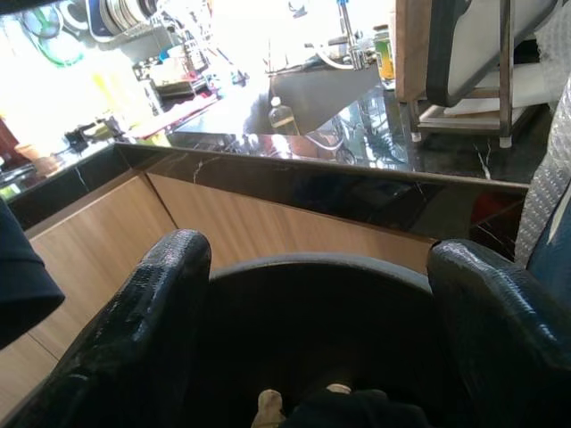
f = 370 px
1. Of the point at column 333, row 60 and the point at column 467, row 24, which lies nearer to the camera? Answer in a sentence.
The point at column 467, row 24 is nearer the lens.
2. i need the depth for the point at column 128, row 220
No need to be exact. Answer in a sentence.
The camera is 4 ft from the point at column 128, row 220.
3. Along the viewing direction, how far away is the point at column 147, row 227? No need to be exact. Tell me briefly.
4 ft or so.
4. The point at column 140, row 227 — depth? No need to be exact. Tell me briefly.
Somewhere near 4 ft.
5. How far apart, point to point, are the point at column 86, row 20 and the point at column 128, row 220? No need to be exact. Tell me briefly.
approx 3 ft
